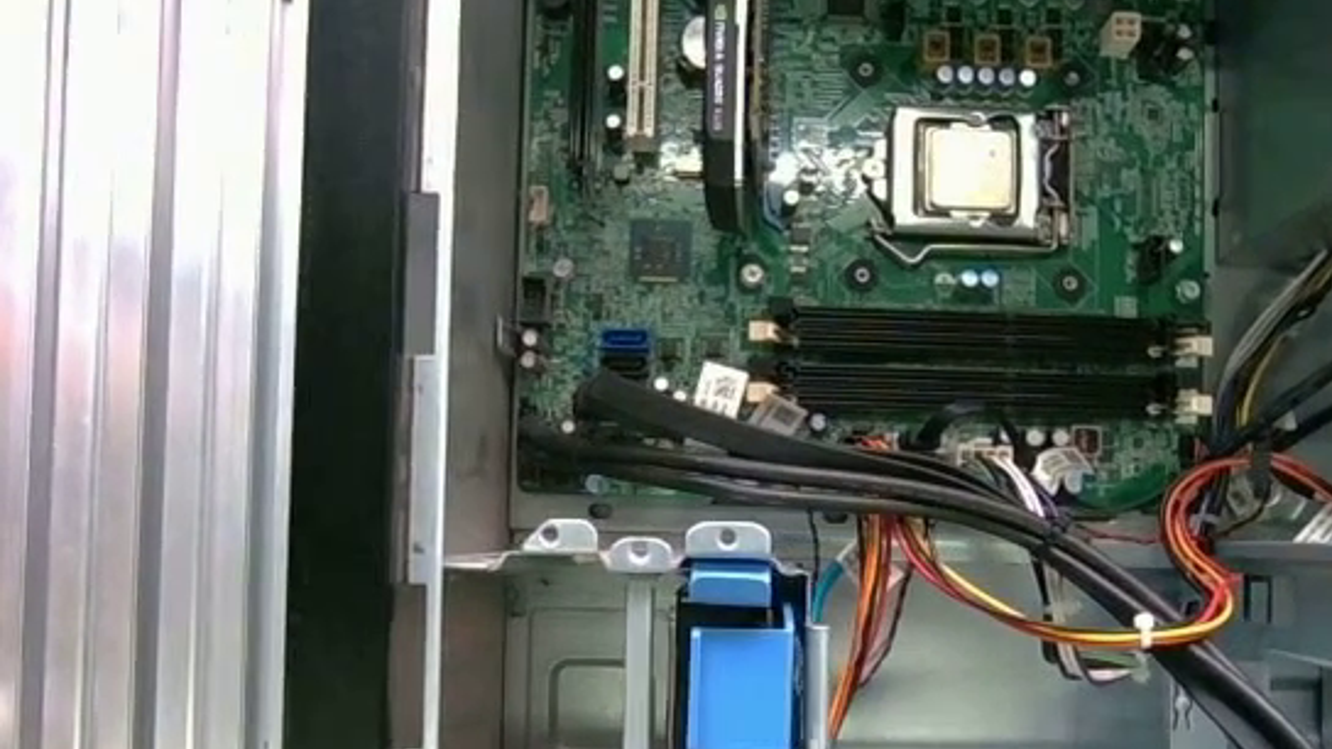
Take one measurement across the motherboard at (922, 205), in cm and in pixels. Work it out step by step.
Real span ≈ 24.6 cm
Opposite edges: (523, 198), (1206, 211)
Span in the image = √((1206 − 523)² + (211 − 198)²) = 683 px
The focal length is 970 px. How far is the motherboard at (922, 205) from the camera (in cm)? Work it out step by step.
Distance from the camera = focal length × real span ÷ span in the image = 970 × 24.6 ÷ 683 = 34.9 cm
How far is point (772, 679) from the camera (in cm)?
19.8
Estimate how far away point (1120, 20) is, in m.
0.341
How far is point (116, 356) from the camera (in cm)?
34.6
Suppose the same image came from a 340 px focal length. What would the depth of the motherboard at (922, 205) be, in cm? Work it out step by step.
Distance from the camera = focal length × real span ÷ span in the image = 340 × 24.6 ÷ 683 = 12.2 cm
